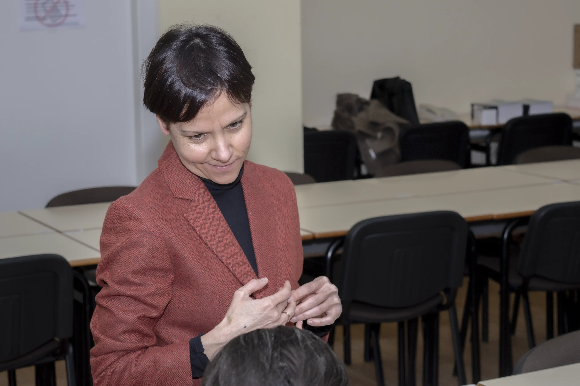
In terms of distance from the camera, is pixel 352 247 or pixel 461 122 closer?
pixel 352 247

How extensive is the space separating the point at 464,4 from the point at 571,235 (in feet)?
13.5

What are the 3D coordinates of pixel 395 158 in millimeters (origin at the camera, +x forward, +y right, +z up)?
(5520, 770, 251)

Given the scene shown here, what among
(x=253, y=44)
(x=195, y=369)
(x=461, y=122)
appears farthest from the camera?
(x=461, y=122)

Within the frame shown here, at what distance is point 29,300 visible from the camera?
7.93 ft

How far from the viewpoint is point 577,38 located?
277 inches

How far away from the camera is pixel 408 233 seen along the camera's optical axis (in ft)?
9.11

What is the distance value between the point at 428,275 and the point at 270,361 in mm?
2169

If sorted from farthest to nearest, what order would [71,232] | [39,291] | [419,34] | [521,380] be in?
[419,34] > [71,232] > [39,291] > [521,380]

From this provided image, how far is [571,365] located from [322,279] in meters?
0.66

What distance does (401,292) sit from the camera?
9.35ft

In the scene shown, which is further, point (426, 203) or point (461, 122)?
point (461, 122)

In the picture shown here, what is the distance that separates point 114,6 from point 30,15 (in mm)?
452

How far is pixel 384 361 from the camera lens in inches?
148

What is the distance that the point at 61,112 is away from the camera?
14.0 feet

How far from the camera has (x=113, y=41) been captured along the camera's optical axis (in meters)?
4.29

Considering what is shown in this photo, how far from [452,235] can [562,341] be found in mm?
1107

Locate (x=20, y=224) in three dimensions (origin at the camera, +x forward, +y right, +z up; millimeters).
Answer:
(3174, -1120, -129)

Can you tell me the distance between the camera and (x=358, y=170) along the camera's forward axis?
5.78 m

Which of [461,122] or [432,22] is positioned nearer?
[461,122]

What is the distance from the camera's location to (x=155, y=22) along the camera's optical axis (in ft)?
13.5

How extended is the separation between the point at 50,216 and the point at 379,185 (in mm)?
1591

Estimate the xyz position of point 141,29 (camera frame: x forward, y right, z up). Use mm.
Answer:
(4152, -811, 894)
